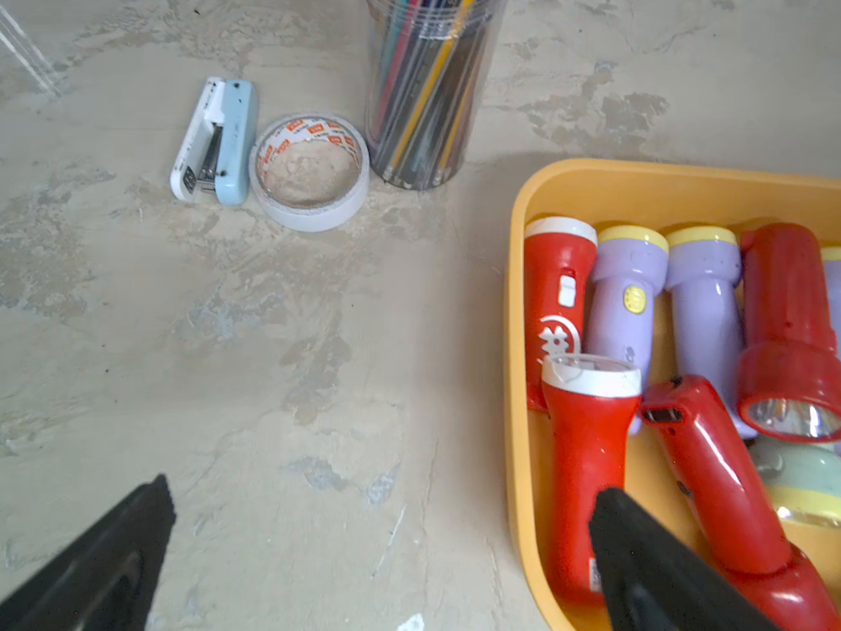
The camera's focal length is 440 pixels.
Pointing the fingers straight at the stapler calls for a shift of 13.2 cm left and 0.4 cm up.
The approach depth from the fingertips to the red flashlight @ column 796, row 388 is about 10.9 cm.
The side-to-side move that centers the gripper on the tape roll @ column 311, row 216 is 5.4 cm left.
Relative to my fingers, the red flashlight @ column 796, row 388 is on my right.
